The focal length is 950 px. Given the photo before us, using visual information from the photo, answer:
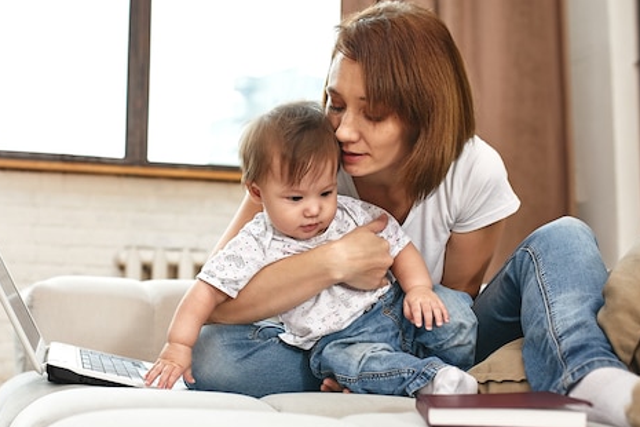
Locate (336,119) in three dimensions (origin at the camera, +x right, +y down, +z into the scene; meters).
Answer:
(0.03, -0.16, 1.62)

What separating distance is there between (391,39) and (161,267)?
1816 mm

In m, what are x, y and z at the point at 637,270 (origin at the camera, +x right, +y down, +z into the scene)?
(0.40, 0.07, 1.21)

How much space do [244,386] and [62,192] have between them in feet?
6.17

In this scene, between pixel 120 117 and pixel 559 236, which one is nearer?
pixel 559 236

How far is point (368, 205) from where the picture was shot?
168 cm

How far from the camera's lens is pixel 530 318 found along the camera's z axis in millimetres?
1317

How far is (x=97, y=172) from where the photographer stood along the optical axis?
3.23 meters

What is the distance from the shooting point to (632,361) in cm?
116

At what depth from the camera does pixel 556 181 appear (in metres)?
3.47

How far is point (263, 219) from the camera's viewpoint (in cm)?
164

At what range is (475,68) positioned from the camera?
3.46 m

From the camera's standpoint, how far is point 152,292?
2033 millimetres

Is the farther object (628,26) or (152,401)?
(628,26)

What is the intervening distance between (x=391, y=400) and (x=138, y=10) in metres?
2.42

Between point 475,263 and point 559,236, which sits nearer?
point 559,236

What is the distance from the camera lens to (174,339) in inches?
58.6

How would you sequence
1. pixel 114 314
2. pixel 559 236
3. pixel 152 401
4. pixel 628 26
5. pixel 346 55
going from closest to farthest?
pixel 152 401
pixel 559 236
pixel 346 55
pixel 114 314
pixel 628 26

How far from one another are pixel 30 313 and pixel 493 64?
212 cm

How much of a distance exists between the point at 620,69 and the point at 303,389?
88.2 inches

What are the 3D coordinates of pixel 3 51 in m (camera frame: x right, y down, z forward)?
(-1.10, -0.56, 3.29)

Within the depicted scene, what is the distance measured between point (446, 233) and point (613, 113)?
1.82 m

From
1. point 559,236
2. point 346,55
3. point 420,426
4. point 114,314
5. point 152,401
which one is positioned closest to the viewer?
point 420,426
